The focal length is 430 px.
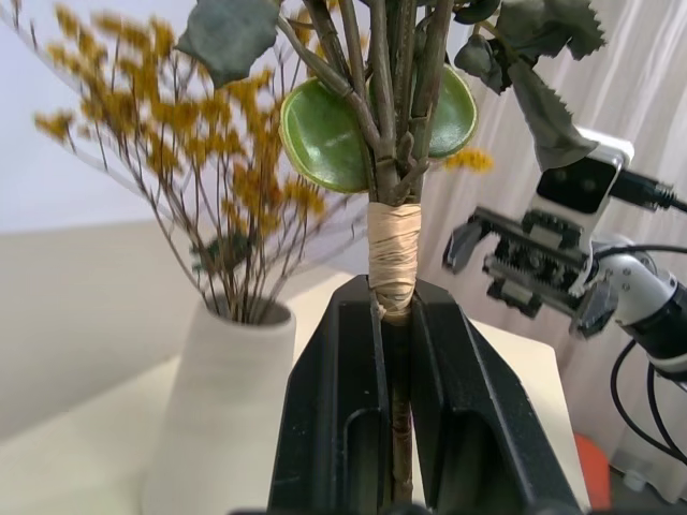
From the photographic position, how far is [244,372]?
0.22 m

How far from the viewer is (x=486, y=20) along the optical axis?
0.12 meters

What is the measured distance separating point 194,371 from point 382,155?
180 mm

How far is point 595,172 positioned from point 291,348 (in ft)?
0.68

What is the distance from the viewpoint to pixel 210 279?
0.24 metres

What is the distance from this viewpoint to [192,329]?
227 mm

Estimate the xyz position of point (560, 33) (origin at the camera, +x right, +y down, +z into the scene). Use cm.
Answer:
(5.4, -5.5, 10.2)

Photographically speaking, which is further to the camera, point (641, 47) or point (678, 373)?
point (641, 47)

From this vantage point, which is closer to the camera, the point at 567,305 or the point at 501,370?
the point at 501,370

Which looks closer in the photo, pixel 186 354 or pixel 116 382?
pixel 186 354

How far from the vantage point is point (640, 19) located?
1.18 metres

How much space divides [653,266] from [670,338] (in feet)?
0.19

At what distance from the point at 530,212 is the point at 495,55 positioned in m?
0.17

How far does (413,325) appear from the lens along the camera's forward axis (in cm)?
8.4

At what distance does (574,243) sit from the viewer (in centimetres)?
24.9

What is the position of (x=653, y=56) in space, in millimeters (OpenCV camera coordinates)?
(883, -576, 1177)

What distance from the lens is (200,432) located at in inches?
8.70

